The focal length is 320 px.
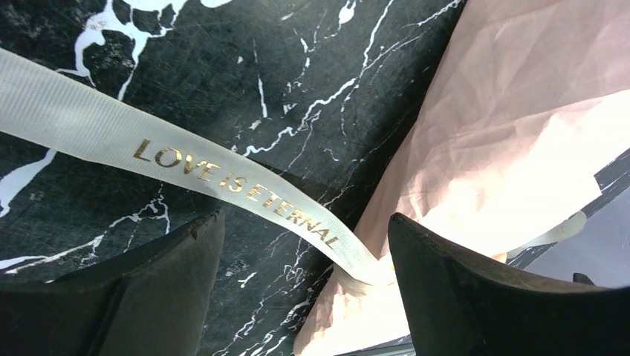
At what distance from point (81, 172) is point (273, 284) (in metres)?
0.147

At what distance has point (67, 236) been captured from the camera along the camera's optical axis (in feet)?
0.423

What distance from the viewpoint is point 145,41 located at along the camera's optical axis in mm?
97

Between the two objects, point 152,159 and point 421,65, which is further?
point 421,65

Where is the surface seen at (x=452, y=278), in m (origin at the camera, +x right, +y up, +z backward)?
(0.038, -0.026, -0.083)

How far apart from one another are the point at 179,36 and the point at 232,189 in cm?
6.7

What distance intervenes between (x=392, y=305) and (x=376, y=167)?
107 mm

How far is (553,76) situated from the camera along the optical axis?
0.370 feet

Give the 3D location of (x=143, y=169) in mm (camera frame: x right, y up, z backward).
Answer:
(-63, 4, -121)

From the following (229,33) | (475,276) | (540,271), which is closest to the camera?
(475,276)

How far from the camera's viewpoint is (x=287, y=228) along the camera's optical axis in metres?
0.190

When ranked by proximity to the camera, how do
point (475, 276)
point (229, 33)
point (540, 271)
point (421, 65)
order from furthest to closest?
1. point (540, 271)
2. point (421, 65)
3. point (229, 33)
4. point (475, 276)

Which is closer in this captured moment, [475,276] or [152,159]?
[475,276]

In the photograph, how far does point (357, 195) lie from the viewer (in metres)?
0.200

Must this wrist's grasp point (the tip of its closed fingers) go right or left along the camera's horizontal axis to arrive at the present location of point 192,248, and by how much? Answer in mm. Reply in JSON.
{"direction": "left", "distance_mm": 38}

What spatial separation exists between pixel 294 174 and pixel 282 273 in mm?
90

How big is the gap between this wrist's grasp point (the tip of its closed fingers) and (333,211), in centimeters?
5.2

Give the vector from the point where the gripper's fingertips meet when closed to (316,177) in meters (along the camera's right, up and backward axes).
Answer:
(0.006, 0.020, -0.023)

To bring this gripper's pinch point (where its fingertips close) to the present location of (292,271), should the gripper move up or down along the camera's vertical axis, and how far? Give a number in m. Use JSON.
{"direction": "down", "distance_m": 0.046}

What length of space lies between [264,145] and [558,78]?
0.373ft

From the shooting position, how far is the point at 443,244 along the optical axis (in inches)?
4.01

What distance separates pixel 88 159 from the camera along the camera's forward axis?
0.362 ft

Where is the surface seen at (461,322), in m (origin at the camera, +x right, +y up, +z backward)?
(0.038, -0.035, -0.079)

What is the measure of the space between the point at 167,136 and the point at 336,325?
185mm

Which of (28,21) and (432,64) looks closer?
(28,21)

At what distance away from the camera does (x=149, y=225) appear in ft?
0.471

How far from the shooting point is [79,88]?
0.312 ft
